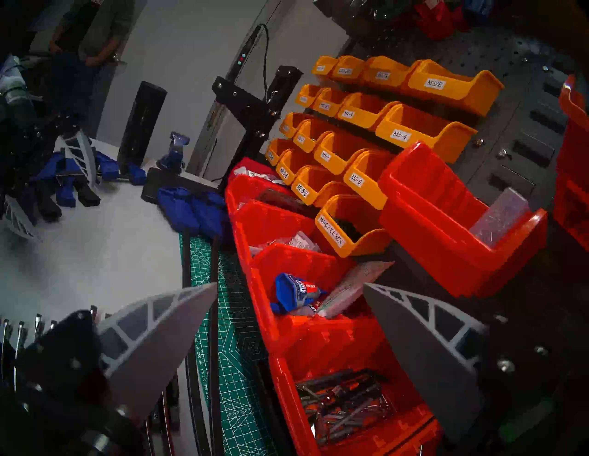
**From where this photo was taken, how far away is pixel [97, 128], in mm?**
About 1650 millimeters

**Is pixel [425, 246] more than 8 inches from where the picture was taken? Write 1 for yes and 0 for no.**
0

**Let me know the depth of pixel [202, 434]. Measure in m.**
About 0.180 meters

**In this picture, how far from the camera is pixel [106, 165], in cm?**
About 36.0 centimeters

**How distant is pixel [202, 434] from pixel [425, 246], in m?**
About 0.262 meters

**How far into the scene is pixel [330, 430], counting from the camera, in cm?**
About 17.1 centimeters

